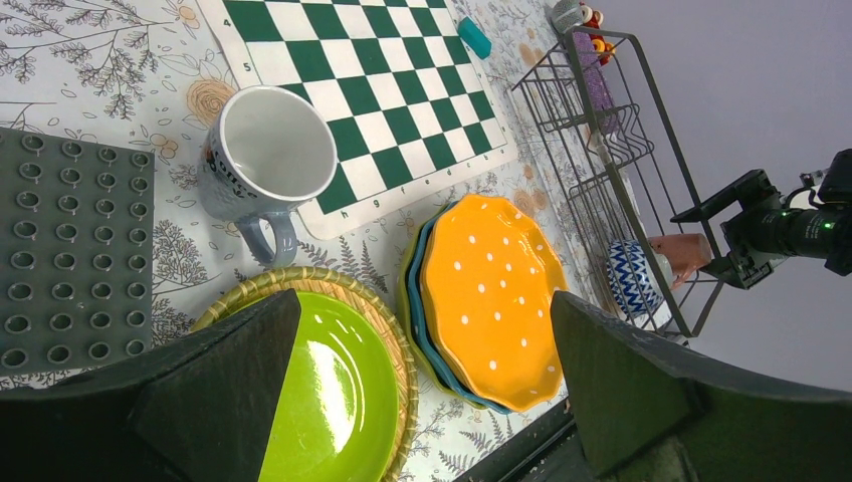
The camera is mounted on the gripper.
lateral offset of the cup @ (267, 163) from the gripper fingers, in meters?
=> 0.112 m left or so.
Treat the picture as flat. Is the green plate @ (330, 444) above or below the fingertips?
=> The green plate @ (330, 444) appears below the fingertips in the picture.
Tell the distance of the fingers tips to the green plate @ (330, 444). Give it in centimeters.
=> Roughly 19.7 cm.
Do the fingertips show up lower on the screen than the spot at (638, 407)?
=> No.
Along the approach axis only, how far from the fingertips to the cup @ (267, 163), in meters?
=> The cup @ (267, 163): 0.160 m.
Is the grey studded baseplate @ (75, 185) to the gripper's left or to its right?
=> The grey studded baseplate @ (75, 185)? left.
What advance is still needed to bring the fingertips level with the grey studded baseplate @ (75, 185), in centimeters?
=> Roughly 9.6 cm.
